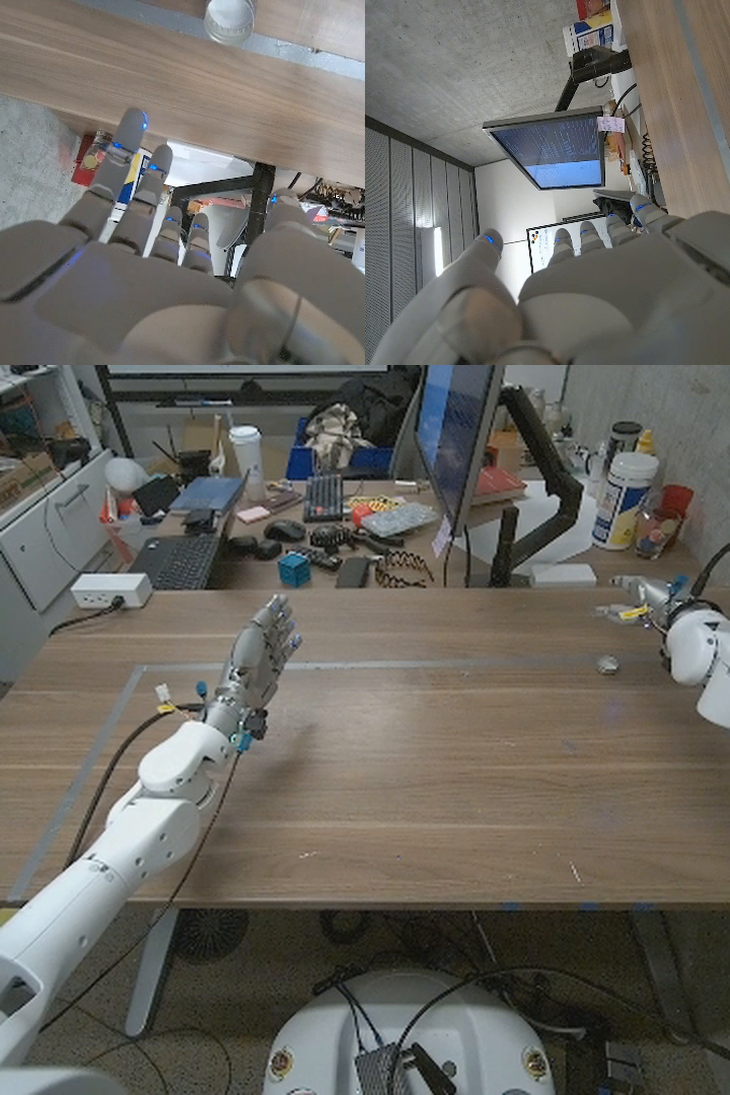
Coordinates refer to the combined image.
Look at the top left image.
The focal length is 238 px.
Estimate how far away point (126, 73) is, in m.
0.282
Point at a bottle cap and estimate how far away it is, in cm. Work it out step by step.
Position in the image: (229, 17)
Endpoints: (203, 23), (253, 23)
Span in pixels = 253 - 203 = 50 px
Actual span ≈ 3.7 cm
Depth = focal length * actual span / span in pixels = 238 * 3.7 / 50 = 17.6 cm
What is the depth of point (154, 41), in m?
0.225
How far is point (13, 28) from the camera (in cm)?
25.1
